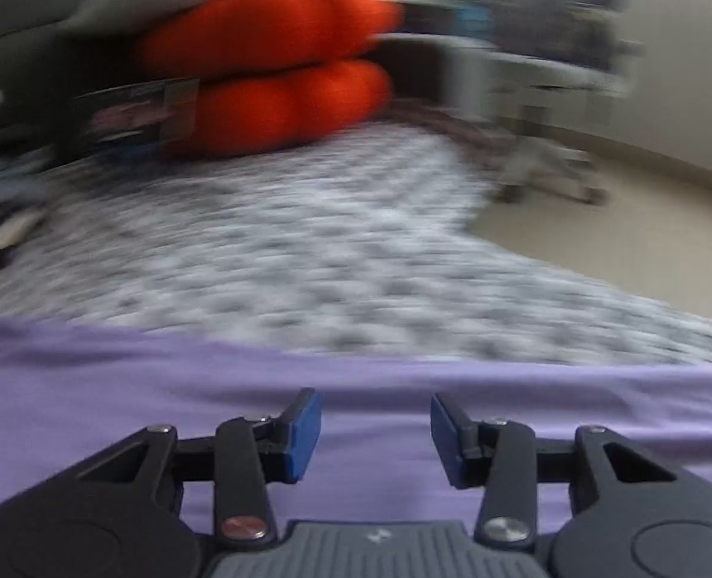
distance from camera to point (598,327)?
0.217 m
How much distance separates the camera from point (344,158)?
0.536 m
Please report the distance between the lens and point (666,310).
0.221 m
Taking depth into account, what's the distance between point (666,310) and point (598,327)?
0.054 m
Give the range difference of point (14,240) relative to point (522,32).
-0.826 m
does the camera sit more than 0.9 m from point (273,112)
no
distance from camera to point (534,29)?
1.189 m
